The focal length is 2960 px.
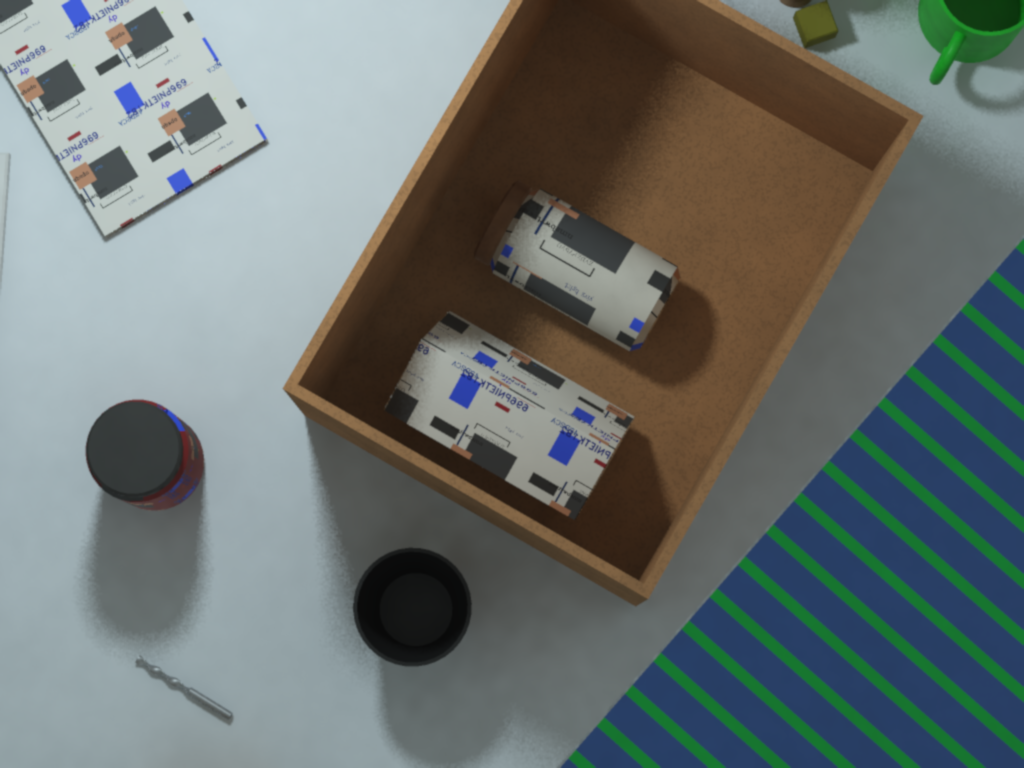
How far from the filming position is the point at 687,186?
2341 millimetres

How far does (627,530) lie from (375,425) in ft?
0.702

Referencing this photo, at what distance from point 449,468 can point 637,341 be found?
0.597 ft

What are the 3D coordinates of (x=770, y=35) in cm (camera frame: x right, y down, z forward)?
(18.6, -25.1, 213.2)

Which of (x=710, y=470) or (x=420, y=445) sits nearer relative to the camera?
(x=710, y=470)

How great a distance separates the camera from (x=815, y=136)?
2336 millimetres

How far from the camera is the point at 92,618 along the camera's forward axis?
231.1cm

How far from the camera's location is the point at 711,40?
2.225 m

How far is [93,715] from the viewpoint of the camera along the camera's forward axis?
7.558ft

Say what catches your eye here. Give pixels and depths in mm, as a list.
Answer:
- mug [968, 30]: 2254 mm

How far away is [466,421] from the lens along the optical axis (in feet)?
7.300

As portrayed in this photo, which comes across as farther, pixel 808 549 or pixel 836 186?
pixel 808 549

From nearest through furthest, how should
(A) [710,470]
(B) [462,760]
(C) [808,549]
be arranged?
(A) [710,470] → (B) [462,760] → (C) [808,549]

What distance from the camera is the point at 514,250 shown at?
2265 millimetres

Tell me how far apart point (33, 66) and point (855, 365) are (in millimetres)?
692

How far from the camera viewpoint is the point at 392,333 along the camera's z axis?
7.644ft

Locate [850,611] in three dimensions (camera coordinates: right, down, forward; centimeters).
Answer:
(34.9, 23.4, 304.8)

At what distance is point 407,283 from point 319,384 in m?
0.142
